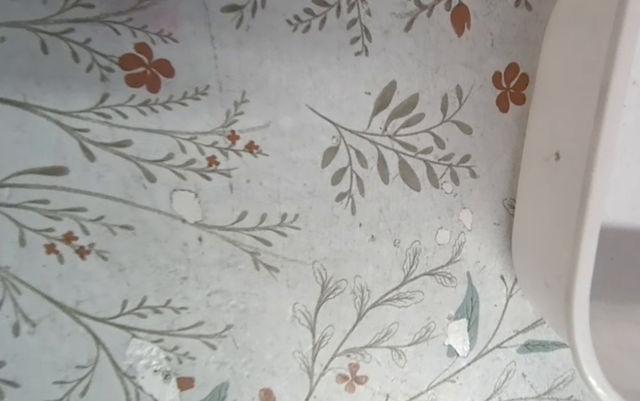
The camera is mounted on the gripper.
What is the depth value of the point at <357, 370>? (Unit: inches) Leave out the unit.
7.9

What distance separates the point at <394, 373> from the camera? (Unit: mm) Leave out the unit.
202

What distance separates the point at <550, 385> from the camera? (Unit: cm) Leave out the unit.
20.9

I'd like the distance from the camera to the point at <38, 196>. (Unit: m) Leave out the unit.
0.180

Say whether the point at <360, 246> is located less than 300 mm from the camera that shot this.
Yes.

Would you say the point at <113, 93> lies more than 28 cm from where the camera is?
No.

